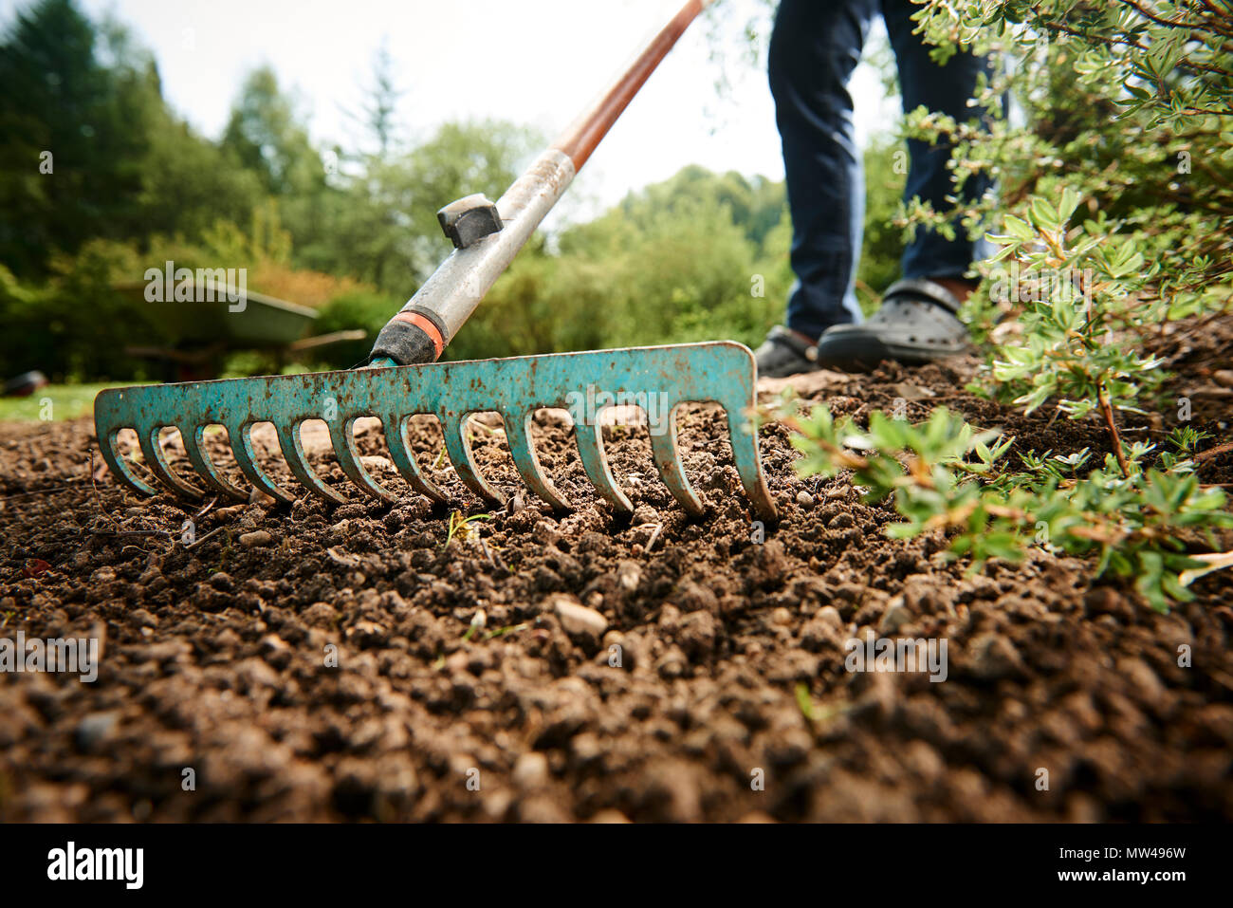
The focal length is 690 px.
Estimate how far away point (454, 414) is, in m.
0.365
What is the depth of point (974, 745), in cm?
20.6
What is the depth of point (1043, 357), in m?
0.300
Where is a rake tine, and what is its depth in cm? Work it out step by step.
Position in the image: (750, 465)
Edges: (730, 410), (768, 521)
Size in the image = √((768 - 730)² + (521 - 410)²) = 117 px
True size ≈ 5.5 cm
Depth = focal length · true size / size in the image = 690 · 5.5 / 117 = 32.4 cm
